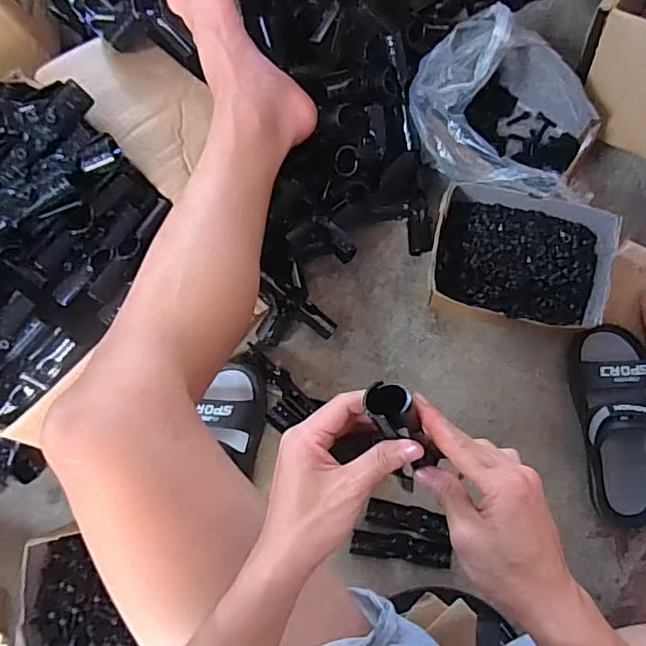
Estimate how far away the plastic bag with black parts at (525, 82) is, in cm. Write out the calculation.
Opposite edges: (503, 5), (503, 187)
Real size ~ 22.9 cm
Size in pixels = 187 - 5 = 182 px
Focal length ~ 530 px
Distance = focal length * real size / size in pixels = 530 * 22.9 / 182 = 66.7 cm
